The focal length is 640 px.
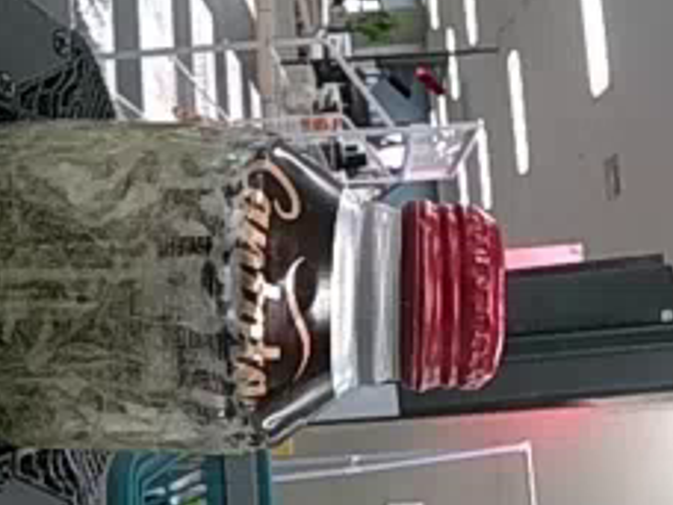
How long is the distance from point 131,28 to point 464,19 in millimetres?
4155

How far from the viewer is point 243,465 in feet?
1.837

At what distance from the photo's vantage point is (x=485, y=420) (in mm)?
2207

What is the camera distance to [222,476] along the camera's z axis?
22.03 inches

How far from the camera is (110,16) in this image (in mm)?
3057

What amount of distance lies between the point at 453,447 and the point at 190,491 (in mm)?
1787

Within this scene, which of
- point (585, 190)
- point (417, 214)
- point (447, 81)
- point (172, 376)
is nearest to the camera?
point (172, 376)

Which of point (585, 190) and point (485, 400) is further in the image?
point (585, 190)

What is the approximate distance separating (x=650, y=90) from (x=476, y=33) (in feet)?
10.622

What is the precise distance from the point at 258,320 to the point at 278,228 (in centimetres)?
1.7

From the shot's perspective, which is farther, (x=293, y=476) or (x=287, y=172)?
(x=293, y=476)

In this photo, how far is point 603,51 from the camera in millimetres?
4160

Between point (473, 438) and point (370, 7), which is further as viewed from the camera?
point (370, 7)

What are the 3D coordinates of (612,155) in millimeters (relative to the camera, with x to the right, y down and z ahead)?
(1785, -627, 4103)

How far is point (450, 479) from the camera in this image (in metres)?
2.196

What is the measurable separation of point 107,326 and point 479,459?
2.268 m

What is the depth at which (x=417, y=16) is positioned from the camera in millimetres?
6613

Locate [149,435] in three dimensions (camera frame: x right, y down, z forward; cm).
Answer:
(-3.6, 3.5, 12.1)

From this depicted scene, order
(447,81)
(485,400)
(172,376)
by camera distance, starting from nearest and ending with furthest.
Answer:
(172,376) < (485,400) < (447,81)

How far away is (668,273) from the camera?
1531 mm

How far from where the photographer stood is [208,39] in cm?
482.0

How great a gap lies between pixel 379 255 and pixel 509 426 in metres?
2.236

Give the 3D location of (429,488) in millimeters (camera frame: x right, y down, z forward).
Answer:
(327, 831, 2199)
